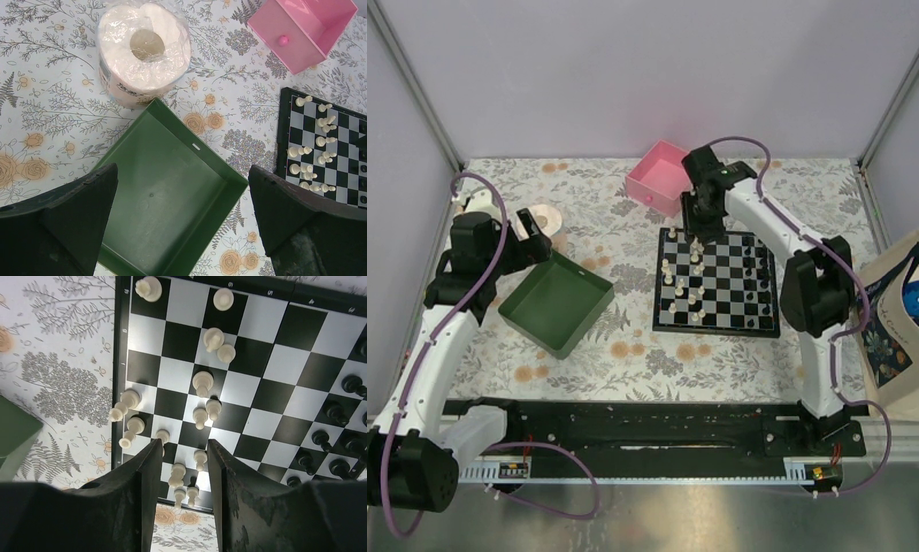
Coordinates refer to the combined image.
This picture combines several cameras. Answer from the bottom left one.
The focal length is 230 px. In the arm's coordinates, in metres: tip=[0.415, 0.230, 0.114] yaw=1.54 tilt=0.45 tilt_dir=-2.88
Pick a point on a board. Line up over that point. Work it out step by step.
Board: pixel (270, 362)
Where the gripper would land: (195, 399)
Error right in the picture ≈ 0.067 m
Error up in the picture ≈ 0.038 m
Picture right, in the arm's axes = (cos(yaw), sin(yaw)) = (cos(1.54), sin(1.54)) = (0.031, 1.000)
Picture up, in the arm's axes = (-sin(yaw), cos(yaw)) = (-1.000, 0.031)
Move = error right * picture right + error up * picture up = 0.067 * (0.031, 1.000) + 0.038 * (-1.000, 0.031) = (-0.036, 0.068) m
Goal = tip + move = (0.415, 0.230) + (-0.036, 0.068) = (0.379, 0.298) m
Length of the move = sqrt((-0.036)^2 + 0.068^2) = 0.077 m
Lined up before the move (within 0.02 m)? 0.077 >= 0.02, so no
